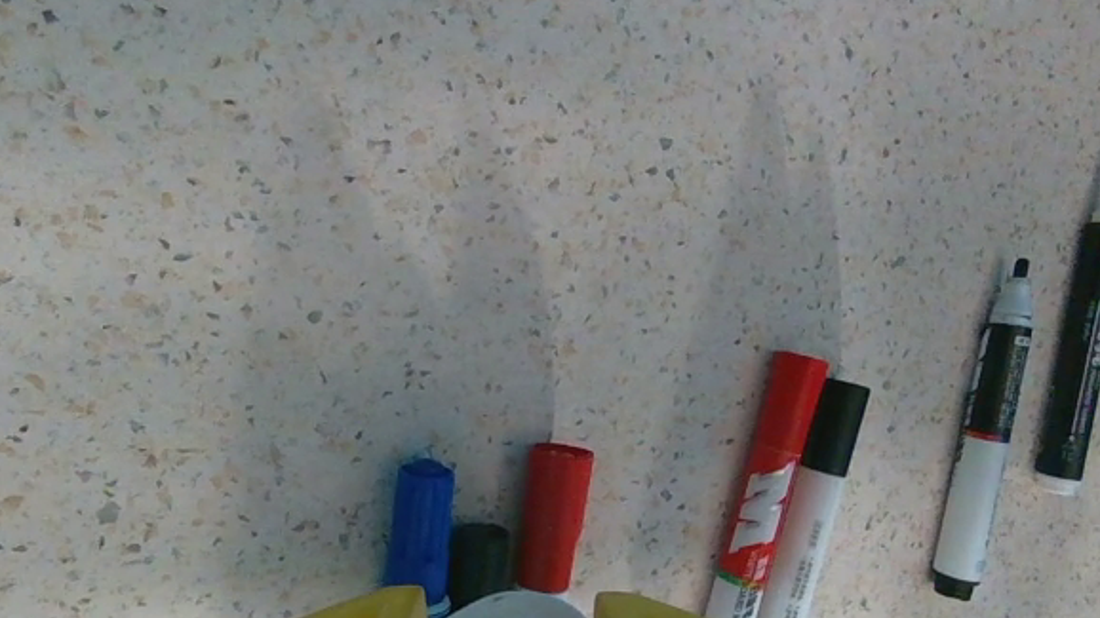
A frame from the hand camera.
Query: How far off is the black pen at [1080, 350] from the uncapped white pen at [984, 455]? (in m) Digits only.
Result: 0.066
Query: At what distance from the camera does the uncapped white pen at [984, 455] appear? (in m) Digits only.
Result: 0.280
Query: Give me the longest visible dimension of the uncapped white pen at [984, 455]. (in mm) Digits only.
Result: 135
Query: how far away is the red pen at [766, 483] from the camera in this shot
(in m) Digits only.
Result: 0.231
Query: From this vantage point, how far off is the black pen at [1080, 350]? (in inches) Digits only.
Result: 11.7
